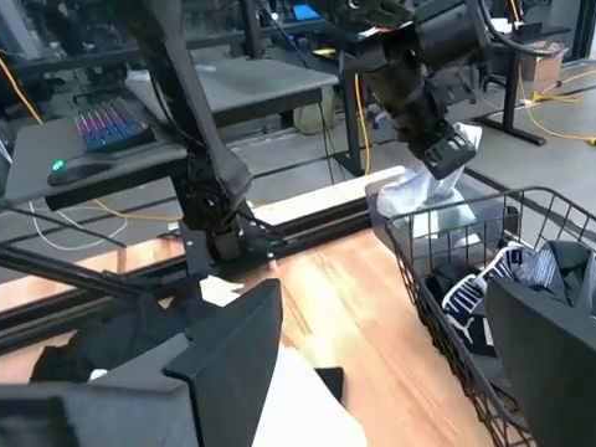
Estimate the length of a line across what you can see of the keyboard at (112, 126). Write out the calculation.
Physical span: about 14.8 cm
Endpoints: (80, 134), (138, 120)
Apparent span = sqrt((138 - 80)^2 + (134 - 120)^2) = 60 px
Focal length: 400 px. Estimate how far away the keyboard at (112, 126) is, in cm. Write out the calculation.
Depth = focal length * physical span / apparent span = 400 * 14.8 / 60 = 98.7 cm
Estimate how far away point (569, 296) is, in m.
0.360
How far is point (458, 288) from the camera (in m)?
0.415
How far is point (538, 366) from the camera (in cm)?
8.2
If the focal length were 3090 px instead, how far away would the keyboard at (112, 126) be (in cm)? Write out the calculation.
Depth = focal length * physical span / apparent span = 3090 * 14.8 / 60 = 762.2 cm
